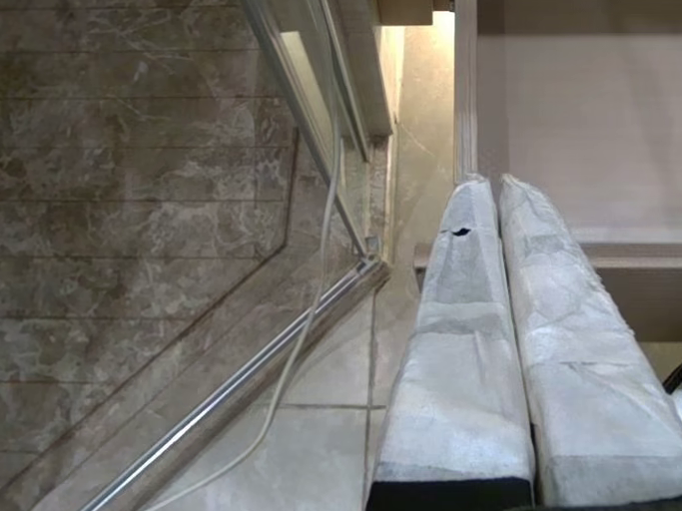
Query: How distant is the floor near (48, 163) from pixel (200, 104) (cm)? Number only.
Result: 19.3
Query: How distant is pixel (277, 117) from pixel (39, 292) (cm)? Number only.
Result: 33.6
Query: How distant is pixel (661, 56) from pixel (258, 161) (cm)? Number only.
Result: 47.5
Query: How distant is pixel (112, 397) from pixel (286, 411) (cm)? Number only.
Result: 18.1
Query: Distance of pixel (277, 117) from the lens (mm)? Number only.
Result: 823
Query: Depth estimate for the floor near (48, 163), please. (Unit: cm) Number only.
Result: 83.4
